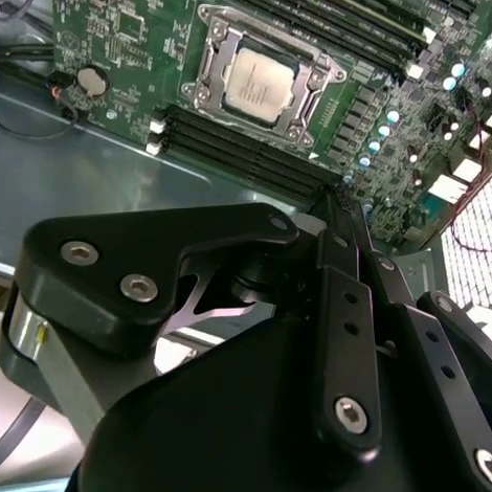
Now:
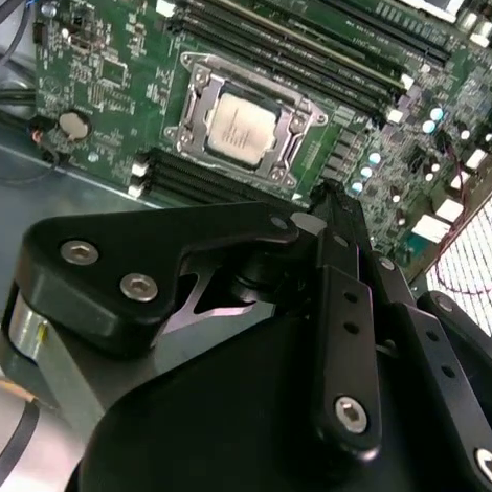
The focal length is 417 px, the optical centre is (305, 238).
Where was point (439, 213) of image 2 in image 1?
[456, 173]
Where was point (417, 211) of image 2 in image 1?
[434, 172]
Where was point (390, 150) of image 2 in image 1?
[409, 108]
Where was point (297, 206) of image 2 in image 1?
[314, 166]
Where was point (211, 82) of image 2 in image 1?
[229, 35]
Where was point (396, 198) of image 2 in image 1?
[413, 158]
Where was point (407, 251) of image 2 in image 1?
[423, 213]
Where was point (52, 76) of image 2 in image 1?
[70, 30]
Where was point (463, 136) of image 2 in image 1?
[484, 94]
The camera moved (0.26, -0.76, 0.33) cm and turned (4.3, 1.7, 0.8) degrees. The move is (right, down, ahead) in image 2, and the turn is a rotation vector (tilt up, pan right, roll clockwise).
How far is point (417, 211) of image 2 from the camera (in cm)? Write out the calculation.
Same point in image 1: (434, 172)
Lens distortion: small
With the camera's turn undone = (434, 172) rotated by (-4.3, -1.7, -0.8) degrees = (419, 203)
Shift in y = 203 - 211 = -8 px, too small to triangulate
Estimated depth ~ 30.7 cm
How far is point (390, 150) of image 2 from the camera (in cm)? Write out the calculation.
Same point in image 1: (409, 108)
Lens distortion: small
With the camera's turn undone = (409, 108) rotated by (-4.3, -1.7, -0.8) degrees = (392, 141)
Shift in y = 141 - 150 = -9 px, too small to triangulate
Estimated depth ~ 29.4 cm
